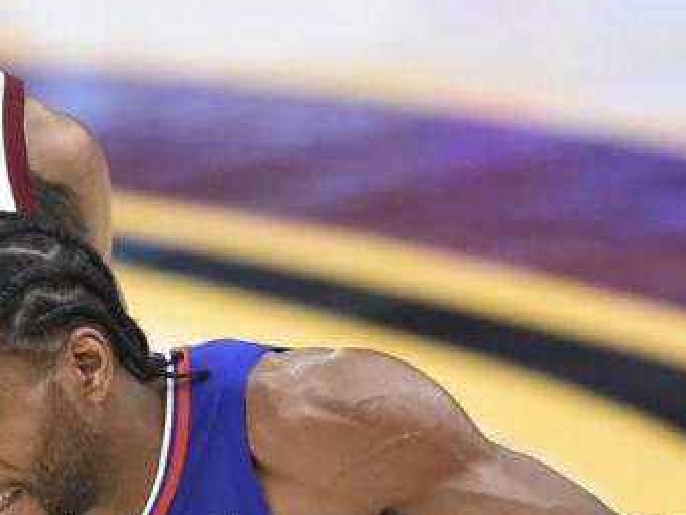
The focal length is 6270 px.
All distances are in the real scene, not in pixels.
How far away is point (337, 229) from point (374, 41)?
175 inches

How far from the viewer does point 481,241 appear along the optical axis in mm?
22433

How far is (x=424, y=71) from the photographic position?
1037 inches

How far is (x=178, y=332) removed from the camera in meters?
20.5

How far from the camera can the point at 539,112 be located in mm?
25134

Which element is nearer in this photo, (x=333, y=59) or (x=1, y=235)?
(x=1, y=235)

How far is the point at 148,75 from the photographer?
85.8 feet

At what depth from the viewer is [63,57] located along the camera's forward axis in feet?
86.7

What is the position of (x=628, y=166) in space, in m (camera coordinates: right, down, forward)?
(1.09, -0.35, 23.94)

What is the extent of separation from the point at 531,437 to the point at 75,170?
8244mm

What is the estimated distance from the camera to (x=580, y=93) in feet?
84.0

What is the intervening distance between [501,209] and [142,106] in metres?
2.70

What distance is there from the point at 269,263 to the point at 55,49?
473cm

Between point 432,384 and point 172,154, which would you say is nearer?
point 432,384

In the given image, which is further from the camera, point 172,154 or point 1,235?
point 172,154

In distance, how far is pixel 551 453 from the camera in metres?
18.7

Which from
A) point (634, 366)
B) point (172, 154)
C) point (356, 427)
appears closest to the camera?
point (356, 427)

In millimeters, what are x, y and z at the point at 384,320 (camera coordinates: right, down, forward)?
(138, 209, 20936)

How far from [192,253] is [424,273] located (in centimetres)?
88

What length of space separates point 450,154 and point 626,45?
265 centimetres

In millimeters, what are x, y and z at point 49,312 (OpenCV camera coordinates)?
(-425, 79, 9085)

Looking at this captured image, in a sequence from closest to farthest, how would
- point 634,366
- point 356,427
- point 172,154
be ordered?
point 356,427
point 634,366
point 172,154

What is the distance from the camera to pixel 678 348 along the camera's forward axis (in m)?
20.5
